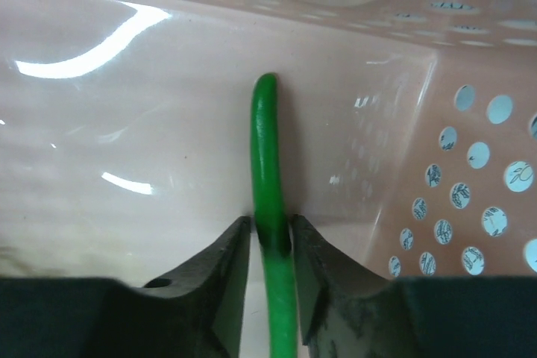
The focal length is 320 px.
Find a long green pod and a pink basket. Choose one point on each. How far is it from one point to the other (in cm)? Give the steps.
Long green pod: pixel (266, 142), depth: about 12.4 cm
Pink basket: pixel (475, 97), depth: about 10.8 cm
Difference in the image plane: about 7.2 cm
Depth difference = 12.4 - 10.8 = 1.6 cm
Distance = sqrt(difference in the image plane^2 + depth difference^2) = sqrt(7.2^2 + 1.6^2) = 7.4 cm
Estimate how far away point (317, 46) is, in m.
0.12
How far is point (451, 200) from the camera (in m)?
0.12
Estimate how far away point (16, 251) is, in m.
0.14
